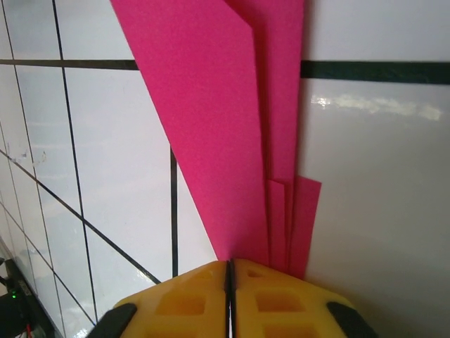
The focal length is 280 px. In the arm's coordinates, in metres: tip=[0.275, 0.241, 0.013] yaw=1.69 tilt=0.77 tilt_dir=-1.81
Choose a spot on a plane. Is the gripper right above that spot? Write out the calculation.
Plane: pixel (211, 127)
Spot straight below the gripper: (239, 269)
Error right in the image ~ -0.002 m
Error up in the image ~ 0.049 m
Image right, in the arm's axes = (cos(yaw), sin(yaw)) = (cos(1.69), sin(1.69)) = (-0.119, 0.993)
Image up, in the arm's axes = (-sin(yaw), cos(yaw)) = (-0.993, -0.119)
Move = error right * image right + error up * image up = -0.002 * (-0.119, 0.993) + 0.049 * (-0.993, -0.119) = (-0.048, -0.008) m
Target = tip + move = (0.275, 0.241) + (-0.048, -0.008) = (0.227, 0.233) m
Distance to move = sqrt((-0.048)**2 + (-0.008)**2) = 0.049 m
Lined up (within 0.02 m)? 0.049 >= 0.02, so no
